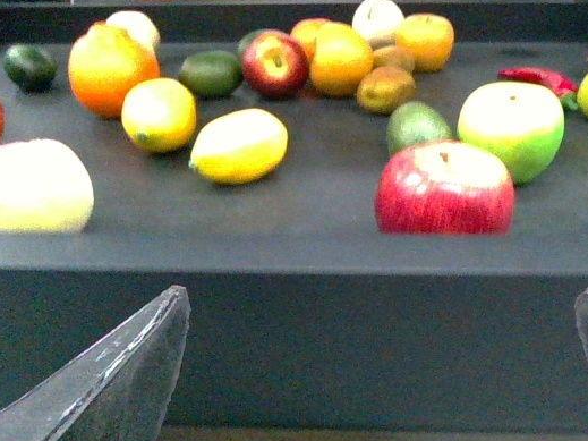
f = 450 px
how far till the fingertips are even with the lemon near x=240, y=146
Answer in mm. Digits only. 265
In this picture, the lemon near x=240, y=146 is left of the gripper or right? left
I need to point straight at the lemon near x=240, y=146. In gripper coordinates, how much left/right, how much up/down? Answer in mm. left 92, down 75
